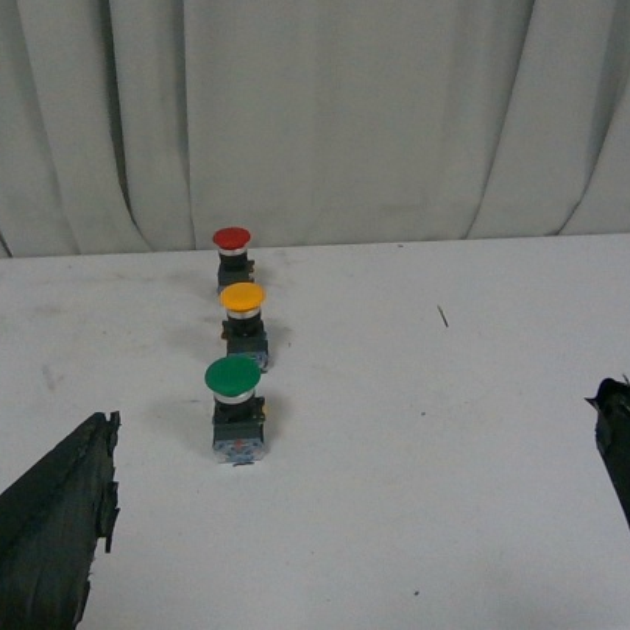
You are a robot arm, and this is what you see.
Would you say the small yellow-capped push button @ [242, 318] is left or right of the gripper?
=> left
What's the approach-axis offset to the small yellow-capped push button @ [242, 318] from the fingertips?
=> roughly 13.0 in
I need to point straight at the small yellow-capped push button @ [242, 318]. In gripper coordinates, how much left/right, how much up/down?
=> left: 1.8 in, down: 7.8 in
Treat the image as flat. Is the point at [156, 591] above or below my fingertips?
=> below
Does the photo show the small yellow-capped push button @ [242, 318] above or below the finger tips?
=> above
